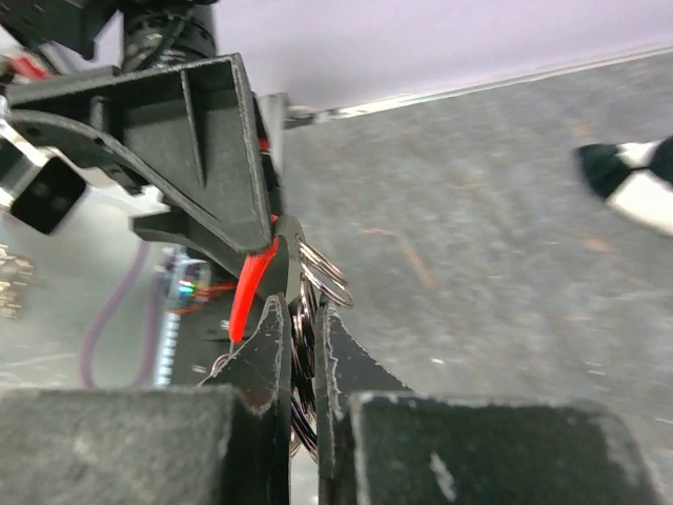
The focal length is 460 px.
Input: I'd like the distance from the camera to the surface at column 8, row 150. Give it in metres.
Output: 0.231 m
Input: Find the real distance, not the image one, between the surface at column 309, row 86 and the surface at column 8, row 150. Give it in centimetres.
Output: 53.1 cm
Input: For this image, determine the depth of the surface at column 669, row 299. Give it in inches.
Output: 16.7 in
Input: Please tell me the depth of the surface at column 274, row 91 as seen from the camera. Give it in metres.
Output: 0.708 m
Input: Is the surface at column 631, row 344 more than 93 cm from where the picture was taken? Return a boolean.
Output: false
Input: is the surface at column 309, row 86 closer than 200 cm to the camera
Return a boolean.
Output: true
